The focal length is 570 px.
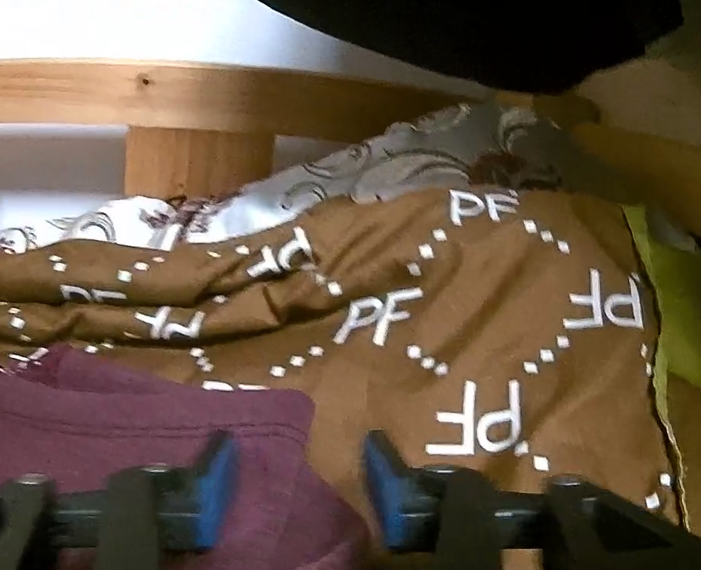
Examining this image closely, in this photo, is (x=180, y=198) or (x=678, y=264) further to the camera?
(x=180, y=198)

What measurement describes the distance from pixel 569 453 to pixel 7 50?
53.1 centimetres

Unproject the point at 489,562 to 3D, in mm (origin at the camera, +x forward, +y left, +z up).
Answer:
(67, -19, -35)

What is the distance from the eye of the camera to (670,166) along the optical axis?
1.160 ft

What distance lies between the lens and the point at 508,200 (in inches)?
10.05

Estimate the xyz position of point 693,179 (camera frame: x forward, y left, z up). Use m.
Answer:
(0.330, -0.228, 0.071)

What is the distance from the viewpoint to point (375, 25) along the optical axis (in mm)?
245

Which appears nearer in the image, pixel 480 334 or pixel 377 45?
pixel 480 334

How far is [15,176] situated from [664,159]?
51.6 centimetres

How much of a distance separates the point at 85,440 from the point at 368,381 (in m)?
0.104

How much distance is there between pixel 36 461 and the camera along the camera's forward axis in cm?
16.2

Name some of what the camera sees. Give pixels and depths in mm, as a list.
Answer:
- yellow-green cloth [695,314]: 235 mm

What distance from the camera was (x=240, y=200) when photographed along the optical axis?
380 millimetres

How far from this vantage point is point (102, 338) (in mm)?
248

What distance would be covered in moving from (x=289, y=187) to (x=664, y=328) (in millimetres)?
248

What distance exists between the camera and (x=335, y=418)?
0.205 meters

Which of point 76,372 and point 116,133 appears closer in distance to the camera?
point 76,372

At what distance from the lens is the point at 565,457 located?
16.6 centimetres
